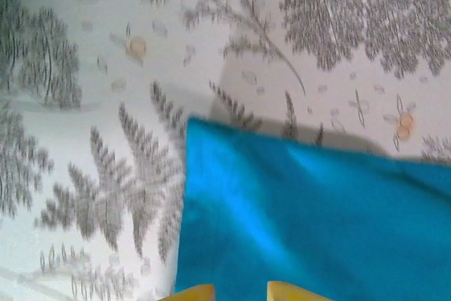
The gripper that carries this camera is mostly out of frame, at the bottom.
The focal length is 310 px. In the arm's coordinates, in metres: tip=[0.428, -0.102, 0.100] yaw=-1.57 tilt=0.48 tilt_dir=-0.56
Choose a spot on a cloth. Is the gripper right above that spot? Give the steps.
Cloth: pixel (383, 236)
Spot straight below the gripper: (202, 241)
Offset right in the picture ≈ 0.111 m
Offset up in the picture ≈ -0.004 m
Picture right, in the arm's axes = (cos(yaw), sin(yaw)) = (cos(-1.57), sin(-1.57)) = (0.001, -1.000)
Picture up, in the arm's axes = (-sin(yaw), cos(yaw)) = (1.000, 0.001)
Move = offset right × picture right + offset up × picture up = 0.111 × (0.001, -1.000) + (-0.004) × (1.000, 0.001) = (-0.004, -0.111) m
Target = tip + move = (0.428, -0.102) + (-0.004, -0.111) = (0.424, -0.213) m
Distance to move = √((-0.004)² + (-0.111)²) = 0.111 m
Lined up (within 0.02 m)? 0.111 ≥ 0.02, so no
